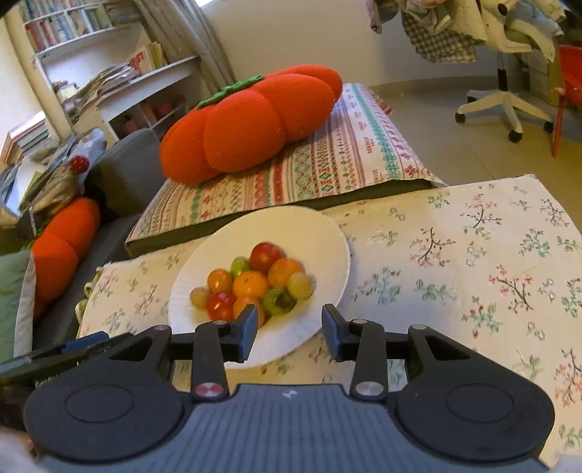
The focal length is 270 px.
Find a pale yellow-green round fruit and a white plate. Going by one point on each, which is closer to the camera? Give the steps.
Pale yellow-green round fruit: pixel (300, 286), depth ≈ 25.3 cm
White plate: pixel (308, 235), depth ≈ 30.7 cm
Comparison: 25.3 < 30.7
Closer to the camera: pale yellow-green round fruit
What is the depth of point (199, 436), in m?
0.04
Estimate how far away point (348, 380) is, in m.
0.21
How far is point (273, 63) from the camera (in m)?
1.55
